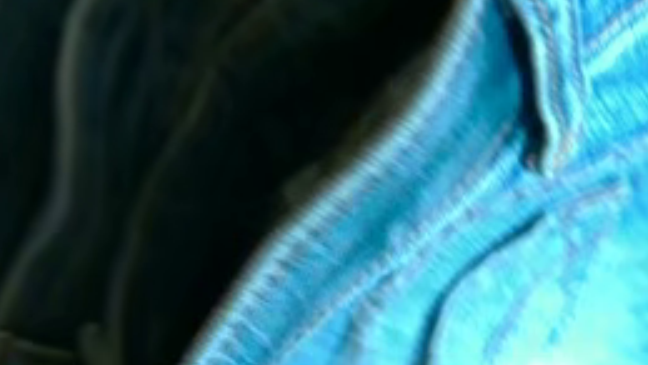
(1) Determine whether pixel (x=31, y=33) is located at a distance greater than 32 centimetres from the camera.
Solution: No
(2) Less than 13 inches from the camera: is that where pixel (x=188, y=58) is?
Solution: Yes
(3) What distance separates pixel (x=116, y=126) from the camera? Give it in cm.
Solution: Close to 16.0 centimetres.
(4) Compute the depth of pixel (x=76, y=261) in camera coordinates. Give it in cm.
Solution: Pixel (x=76, y=261) sits about 15.2 centimetres away.
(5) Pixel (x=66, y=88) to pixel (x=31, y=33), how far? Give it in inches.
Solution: My estimate is 0.5 inches.
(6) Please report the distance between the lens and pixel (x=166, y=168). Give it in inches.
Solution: Looks like 6.4 inches.
